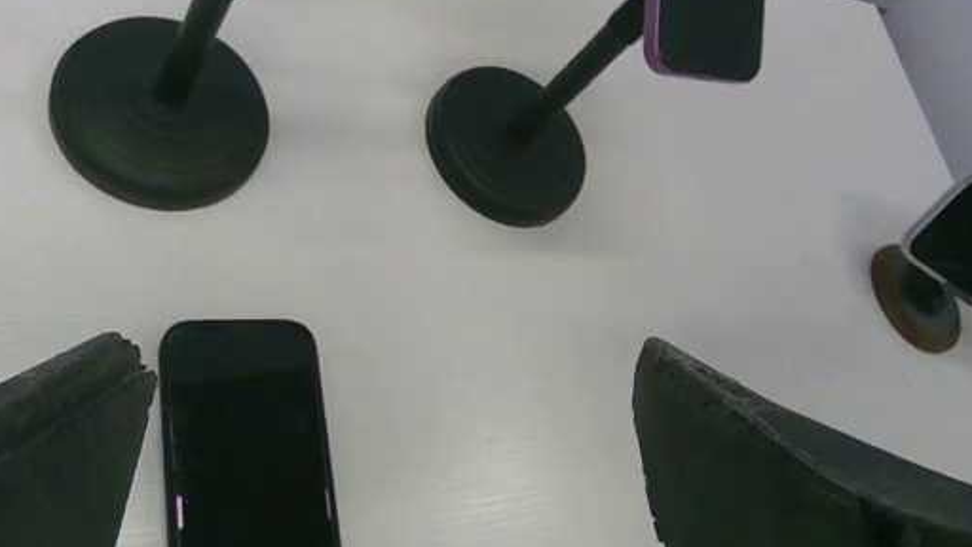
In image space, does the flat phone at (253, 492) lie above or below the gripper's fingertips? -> The flat phone at (253, 492) appears below the gripper's fingertips in the image.
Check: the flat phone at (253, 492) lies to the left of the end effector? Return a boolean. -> true
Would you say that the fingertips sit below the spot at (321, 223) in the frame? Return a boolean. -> True.
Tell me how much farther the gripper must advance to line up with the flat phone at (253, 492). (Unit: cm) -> The flat phone at (253, 492) lies ahead of the gripper tips, along the gripper axis, by 6.9 cm.
